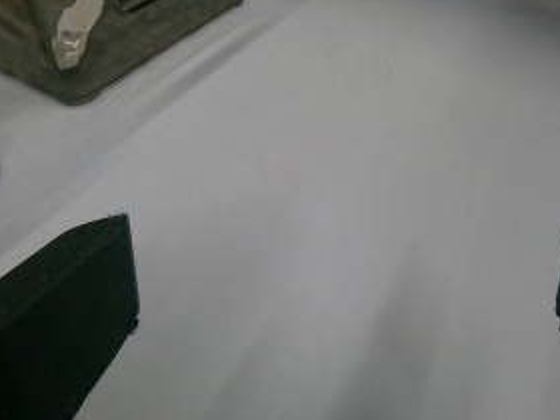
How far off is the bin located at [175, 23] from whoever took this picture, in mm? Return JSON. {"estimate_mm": 238}
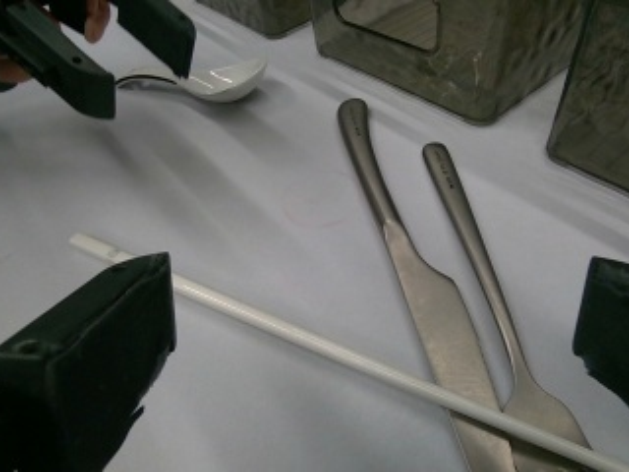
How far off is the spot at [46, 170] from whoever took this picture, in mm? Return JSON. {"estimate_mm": 269}
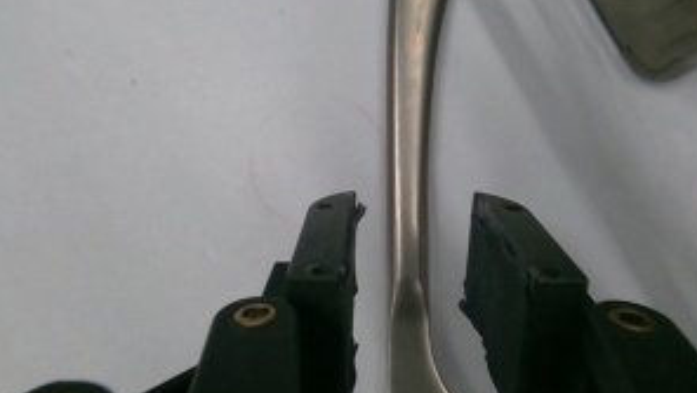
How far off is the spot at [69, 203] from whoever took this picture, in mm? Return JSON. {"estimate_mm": 148}
